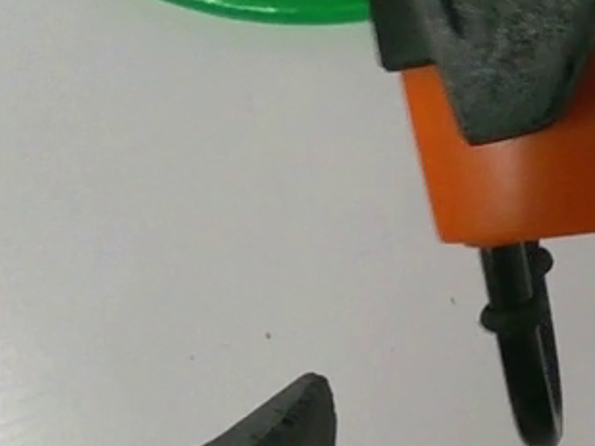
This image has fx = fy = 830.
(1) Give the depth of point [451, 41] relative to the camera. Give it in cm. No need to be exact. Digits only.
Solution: 10
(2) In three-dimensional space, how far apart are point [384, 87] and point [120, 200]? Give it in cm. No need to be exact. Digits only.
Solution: 10
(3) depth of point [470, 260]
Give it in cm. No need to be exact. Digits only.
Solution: 27
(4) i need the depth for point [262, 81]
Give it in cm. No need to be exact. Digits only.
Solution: 30
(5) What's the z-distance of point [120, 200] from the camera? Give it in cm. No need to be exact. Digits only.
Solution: 31
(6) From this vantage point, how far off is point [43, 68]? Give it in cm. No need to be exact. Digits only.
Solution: 32
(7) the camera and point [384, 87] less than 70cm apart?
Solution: Yes.
